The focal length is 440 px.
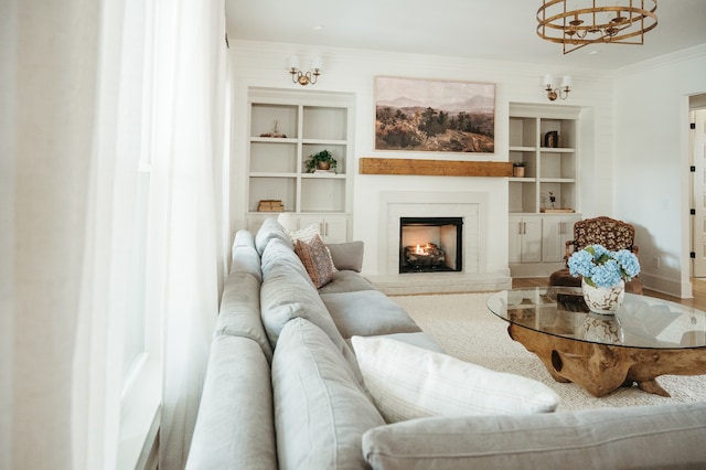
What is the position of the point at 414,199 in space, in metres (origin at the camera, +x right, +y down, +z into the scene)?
(0.78, -0.46, 5.66)

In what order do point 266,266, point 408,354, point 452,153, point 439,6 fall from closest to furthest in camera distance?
1. point 408,354
2. point 266,266
3. point 439,6
4. point 452,153

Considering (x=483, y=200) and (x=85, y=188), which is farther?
(x=483, y=200)

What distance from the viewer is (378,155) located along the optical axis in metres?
5.51

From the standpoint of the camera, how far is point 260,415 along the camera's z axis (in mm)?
820

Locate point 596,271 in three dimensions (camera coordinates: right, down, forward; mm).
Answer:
(1453, 221, 2639)

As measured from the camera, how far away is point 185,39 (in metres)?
1.52

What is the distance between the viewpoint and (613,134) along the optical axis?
6242mm

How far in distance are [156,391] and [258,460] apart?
3.69ft

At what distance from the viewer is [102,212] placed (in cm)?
58

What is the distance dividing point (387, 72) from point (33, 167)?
5490 millimetres

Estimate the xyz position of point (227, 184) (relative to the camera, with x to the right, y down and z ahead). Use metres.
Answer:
(-1.21, -0.49, 4.28)

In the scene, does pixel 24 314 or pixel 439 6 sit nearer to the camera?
pixel 24 314

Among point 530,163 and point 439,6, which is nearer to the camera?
point 439,6

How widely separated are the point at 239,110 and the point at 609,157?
5.10m

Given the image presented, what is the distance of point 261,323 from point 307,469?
0.86 meters

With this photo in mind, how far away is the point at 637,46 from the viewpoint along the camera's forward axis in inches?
201

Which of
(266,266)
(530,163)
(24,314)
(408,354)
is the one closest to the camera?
(24,314)

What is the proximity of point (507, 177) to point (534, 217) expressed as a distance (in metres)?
0.95

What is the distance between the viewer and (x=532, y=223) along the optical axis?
6.38 m

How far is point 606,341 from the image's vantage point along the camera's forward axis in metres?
2.26

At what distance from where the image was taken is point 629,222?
6035 mm

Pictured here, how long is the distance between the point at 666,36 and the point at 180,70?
5439mm
